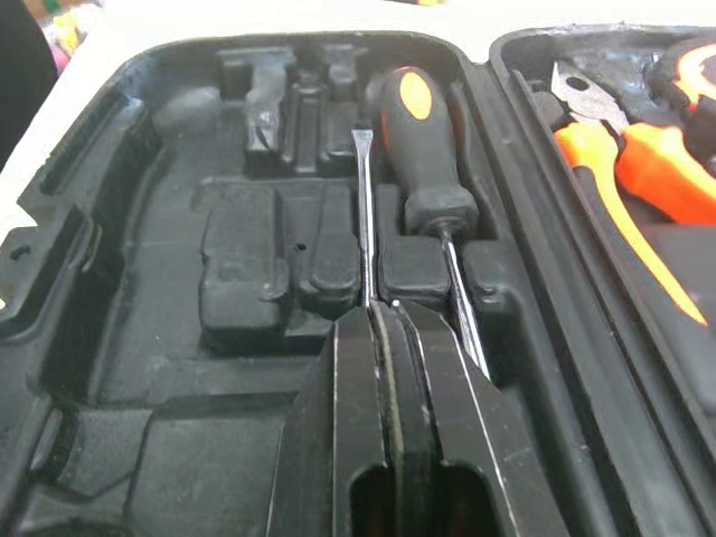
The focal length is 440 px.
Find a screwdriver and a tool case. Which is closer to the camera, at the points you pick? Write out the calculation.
Screwdriver: at (416, 128), depth: about 15.8 cm
Tool case: at (203, 385), depth: about 11.5 cm
Depths: 11.5 < 15.8
Answer: tool case
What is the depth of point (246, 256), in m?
0.13
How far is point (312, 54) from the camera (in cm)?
19.5
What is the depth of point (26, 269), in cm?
11.3
